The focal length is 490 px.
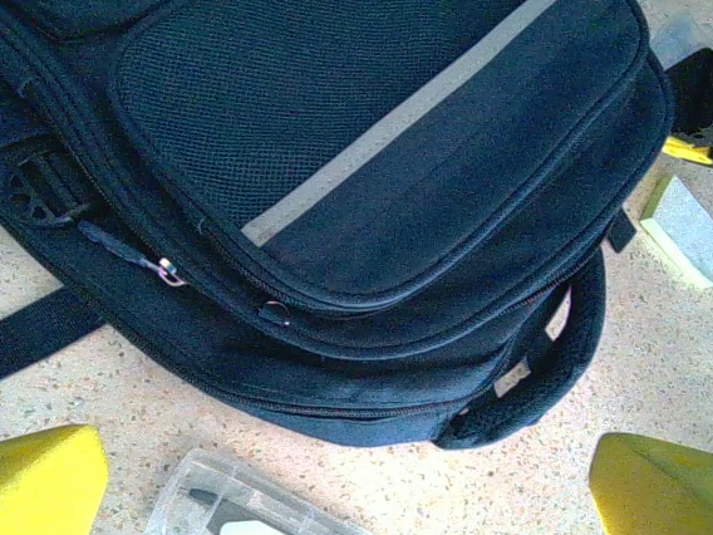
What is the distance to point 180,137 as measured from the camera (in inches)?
7.43

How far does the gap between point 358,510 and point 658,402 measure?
239 millimetres

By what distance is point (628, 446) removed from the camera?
0.274 ft

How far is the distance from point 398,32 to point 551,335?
0.704 ft

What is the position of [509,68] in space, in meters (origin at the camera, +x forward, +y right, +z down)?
(0.229, 0.071, -0.092)

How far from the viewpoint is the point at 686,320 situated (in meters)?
0.380

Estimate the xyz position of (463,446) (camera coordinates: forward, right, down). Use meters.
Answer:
(0.231, 0.051, 0.085)

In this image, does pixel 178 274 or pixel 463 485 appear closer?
pixel 178 274

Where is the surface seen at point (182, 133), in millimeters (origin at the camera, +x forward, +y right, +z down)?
(190, -68, -52)

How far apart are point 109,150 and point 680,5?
51.6 centimetres

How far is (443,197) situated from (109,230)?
0.448 feet

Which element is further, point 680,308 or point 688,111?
point 680,308

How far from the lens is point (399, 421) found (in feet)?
0.698

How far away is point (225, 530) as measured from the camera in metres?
0.214

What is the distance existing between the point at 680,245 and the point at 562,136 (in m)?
0.226

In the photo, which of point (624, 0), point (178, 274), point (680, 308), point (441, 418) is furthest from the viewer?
point (680, 308)

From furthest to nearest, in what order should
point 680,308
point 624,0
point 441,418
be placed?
point 680,308 > point 624,0 > point 441,418

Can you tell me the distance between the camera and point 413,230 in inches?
7.63

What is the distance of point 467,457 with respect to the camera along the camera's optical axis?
287 millimetres

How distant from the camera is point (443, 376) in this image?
204 mm

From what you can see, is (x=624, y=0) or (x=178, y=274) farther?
(x=624, y=0)

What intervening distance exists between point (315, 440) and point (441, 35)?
0.702 feet

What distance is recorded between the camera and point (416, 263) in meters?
0.190
